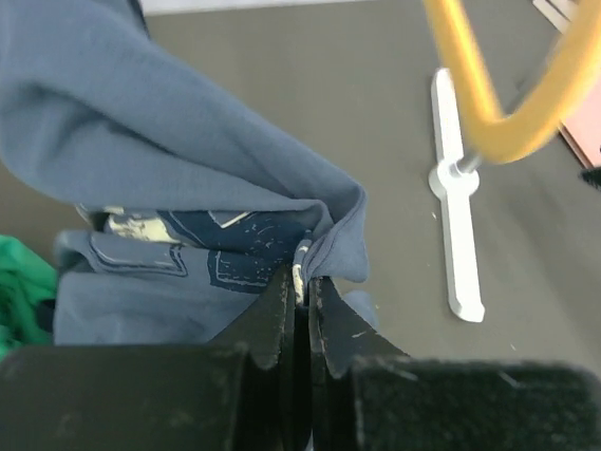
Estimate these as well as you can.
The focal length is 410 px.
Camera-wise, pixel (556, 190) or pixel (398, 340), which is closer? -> pixel (398, 340)
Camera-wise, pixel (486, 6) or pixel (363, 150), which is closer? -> pixel (363, 150)
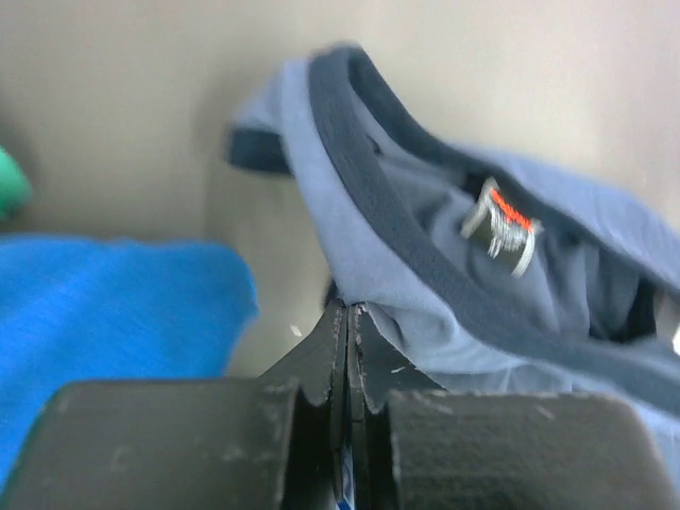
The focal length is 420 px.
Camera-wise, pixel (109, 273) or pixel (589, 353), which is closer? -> pixel (109, 273)
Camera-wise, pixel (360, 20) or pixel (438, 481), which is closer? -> pixel (438, 481)
